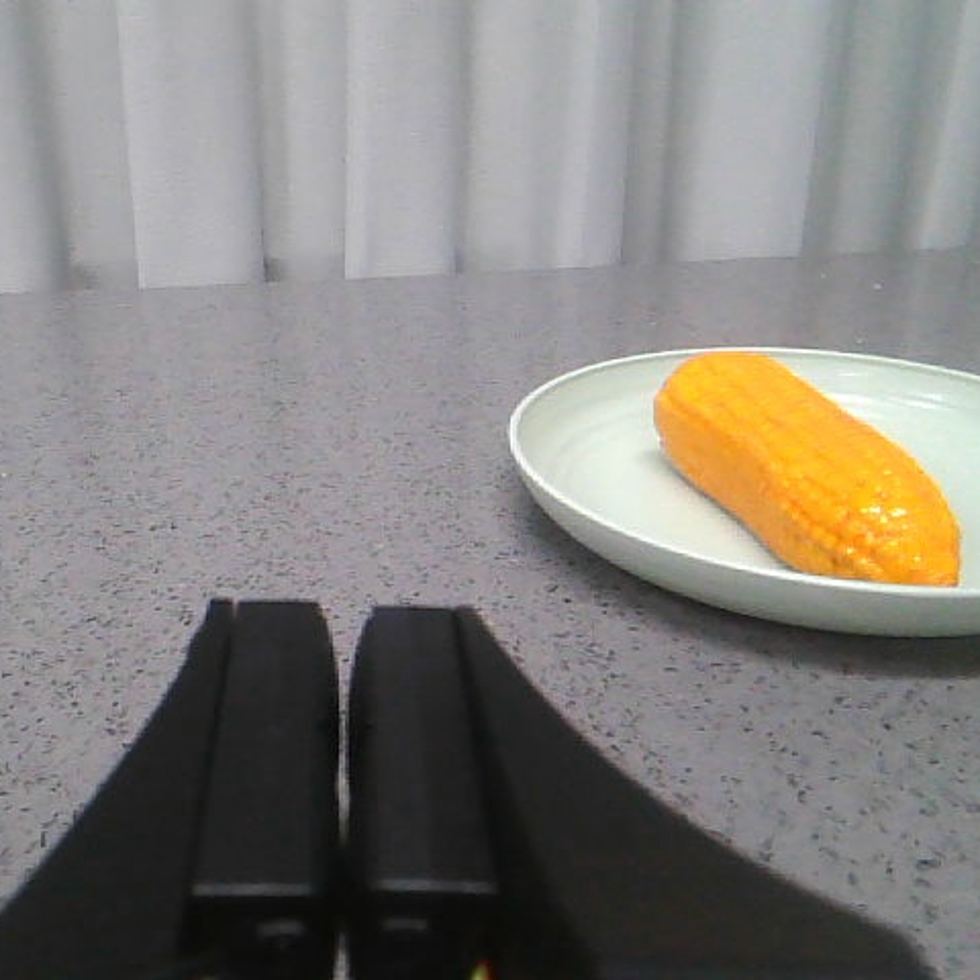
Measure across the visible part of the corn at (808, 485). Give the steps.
True span ≈ 4.7 cm
Edge pixels: (765, 546), (856, 419)
Span in pixels = √((856 - 765)² + (546 - 419)²) = 156 px
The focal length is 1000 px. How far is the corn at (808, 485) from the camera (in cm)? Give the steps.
Distance from the camera = focal length · true span / span in pixels = 1000 · 4.7 / 156 = 30.1 cm
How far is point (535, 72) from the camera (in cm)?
65.5
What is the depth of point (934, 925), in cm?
18.4
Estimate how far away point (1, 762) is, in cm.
23.9
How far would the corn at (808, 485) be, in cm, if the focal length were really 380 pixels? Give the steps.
Distance from the camera = focal length · true span / span in pixels = 380 · 4.7 / 156 = 11.4 cm
